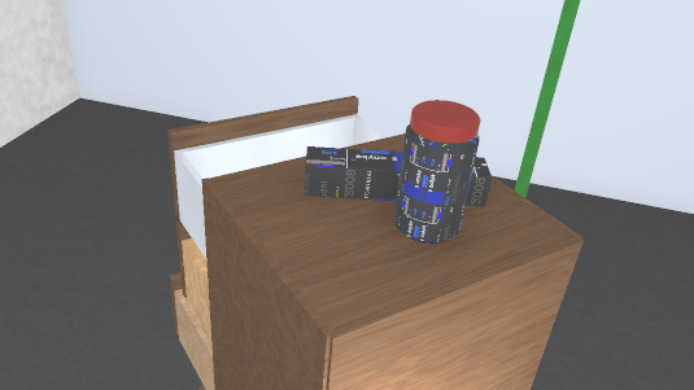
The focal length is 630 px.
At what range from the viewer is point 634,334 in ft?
7.73

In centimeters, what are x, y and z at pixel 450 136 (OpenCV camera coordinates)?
(8.7, -4.9, 52.8)

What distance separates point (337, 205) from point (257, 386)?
0.702 feet

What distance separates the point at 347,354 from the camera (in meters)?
0.50

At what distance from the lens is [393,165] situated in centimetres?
63.9

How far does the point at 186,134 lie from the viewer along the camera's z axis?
76.9 cm

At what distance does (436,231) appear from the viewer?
0.58 m

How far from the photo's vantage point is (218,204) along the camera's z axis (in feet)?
2.06

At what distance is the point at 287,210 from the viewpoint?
0.62 metres

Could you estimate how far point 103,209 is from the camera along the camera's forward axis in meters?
2.78

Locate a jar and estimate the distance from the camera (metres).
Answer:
(436, 170), 0.543 metres

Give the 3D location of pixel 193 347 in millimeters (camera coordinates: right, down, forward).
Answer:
(-231, 231, 938)
